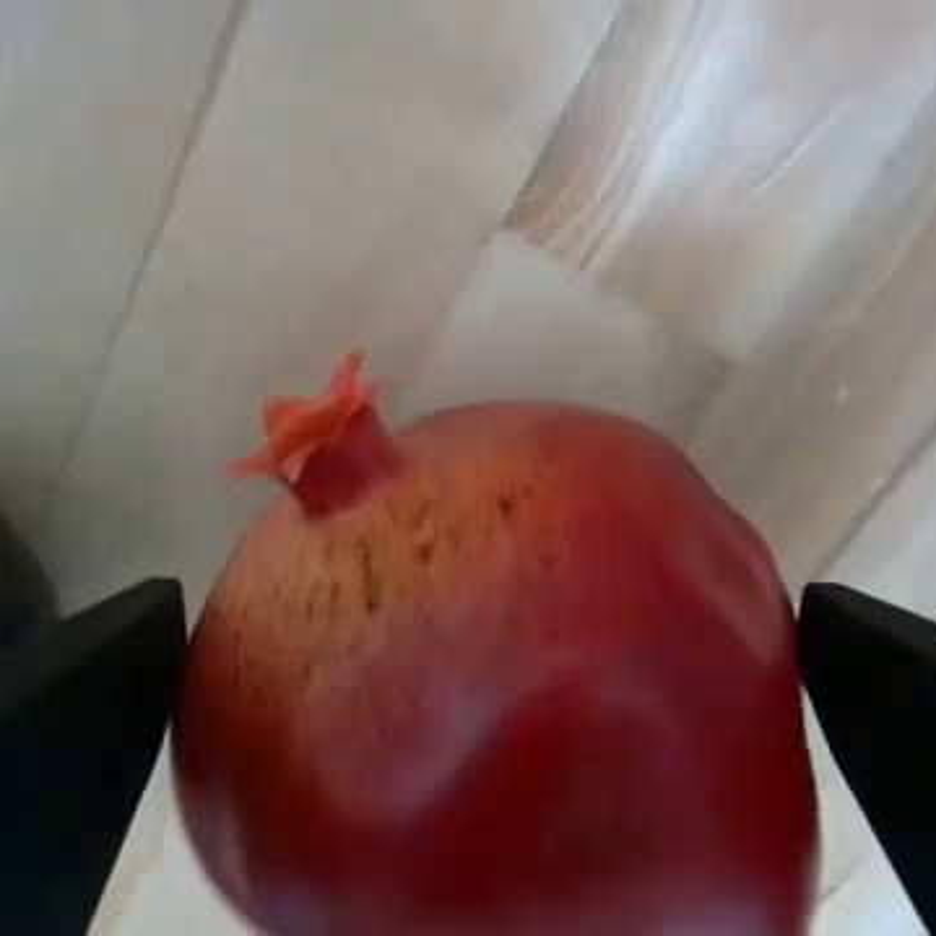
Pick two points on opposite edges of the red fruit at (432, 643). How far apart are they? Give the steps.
True span ≈ 6.6 cm
Edge pixels: (191, 643), (794, 643)
Span in pixels = 794 - 191 = 603 px
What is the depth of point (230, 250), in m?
0.121
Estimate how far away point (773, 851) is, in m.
0.082
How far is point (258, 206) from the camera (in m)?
0.119
